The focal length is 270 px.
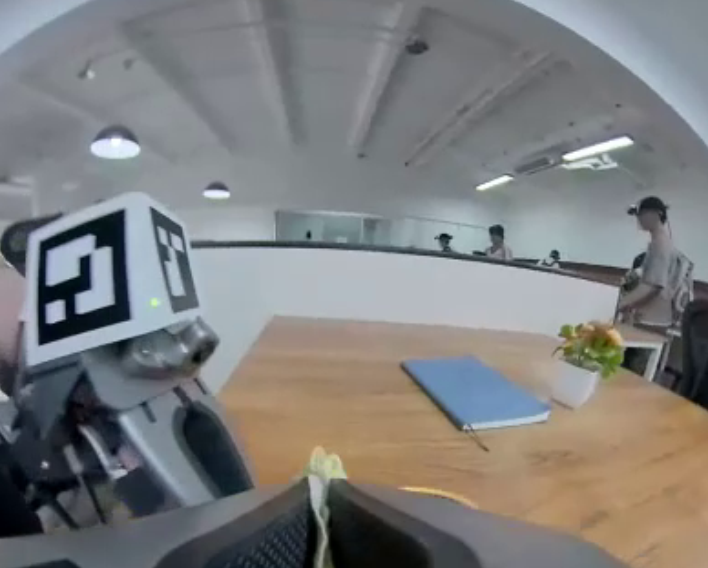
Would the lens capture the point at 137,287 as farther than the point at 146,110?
No

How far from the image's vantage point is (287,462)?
0.211 m

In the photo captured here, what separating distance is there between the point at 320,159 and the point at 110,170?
406.6 cm

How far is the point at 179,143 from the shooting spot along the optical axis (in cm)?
441.2

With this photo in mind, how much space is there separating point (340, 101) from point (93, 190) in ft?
15.675

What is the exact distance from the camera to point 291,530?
0.204 feet

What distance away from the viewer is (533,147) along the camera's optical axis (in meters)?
4.390

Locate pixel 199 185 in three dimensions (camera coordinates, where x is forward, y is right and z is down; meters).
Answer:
(4.894, -2.918, -2.028)

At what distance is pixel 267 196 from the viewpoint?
506.8 cm

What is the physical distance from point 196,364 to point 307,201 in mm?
5310

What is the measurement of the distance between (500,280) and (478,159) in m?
5.441

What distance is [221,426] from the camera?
154 millimetres

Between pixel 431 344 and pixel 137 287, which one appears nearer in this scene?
pixel 137 287

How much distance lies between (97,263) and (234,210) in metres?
5.546

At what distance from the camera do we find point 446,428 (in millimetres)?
295

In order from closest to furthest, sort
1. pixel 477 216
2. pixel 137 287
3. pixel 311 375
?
pixel 137 287, pixel 311 375, pixel 477 216

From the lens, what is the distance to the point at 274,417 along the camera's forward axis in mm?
288

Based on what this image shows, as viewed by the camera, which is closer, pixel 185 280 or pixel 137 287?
pixel 137 287

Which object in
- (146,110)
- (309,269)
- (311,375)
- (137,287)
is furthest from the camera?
(146,110)

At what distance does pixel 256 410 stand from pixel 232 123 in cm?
529.7

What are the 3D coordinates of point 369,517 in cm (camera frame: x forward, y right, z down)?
(6.4, 0.6, 6.8)

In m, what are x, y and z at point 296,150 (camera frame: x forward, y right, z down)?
(5.031, -1.021, -2.529)

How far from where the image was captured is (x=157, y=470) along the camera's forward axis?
0.080 meters
